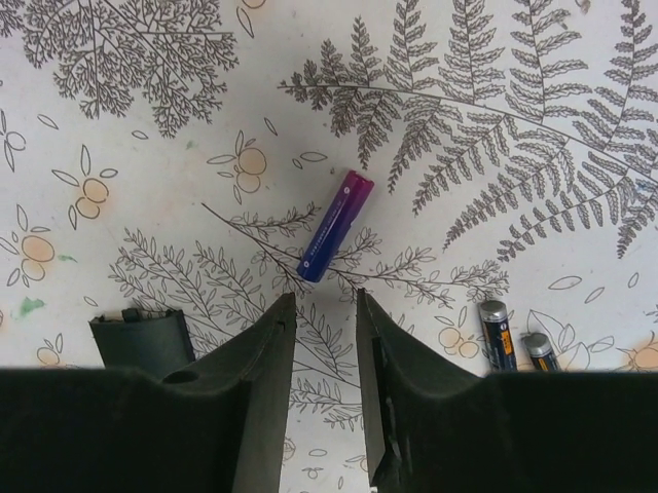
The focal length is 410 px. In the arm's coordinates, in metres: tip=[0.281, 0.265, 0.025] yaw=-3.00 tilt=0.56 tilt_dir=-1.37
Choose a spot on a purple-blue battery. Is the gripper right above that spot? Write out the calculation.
Purple-blue battery: pixel (353, 194)
Where the gripper would land: (327, 289)
Gap right in the picture ≈ 0.010 m
Gap up in the picture ≈ 0.039 m
Picture right, in the arm's axes = (cos(yaw), sin(yaw)) = (cos(-3.00), sin(-3.00)) = (-0.990, -0.141)
Picture up, in the arm's axes = (-sin(yaw), cos(yaw)) = (0.141, -0.990)
Move = gap right * picture right + gap up * picture up = 0.010 * (-0.990, -0.141) + 0.039 * (0.141, -0.990) = (-0.004, -0.040) m
Target = tip + move = (0.281, 0.265) + (-0.004, -0.040) = (0.277, 0.225) m
Length of the move = sqrt((-0.004)^2 + (-0.040)^2) = 0.040 m
Lined up (within 0.02 m)? 0.040 >= 0.02, so no
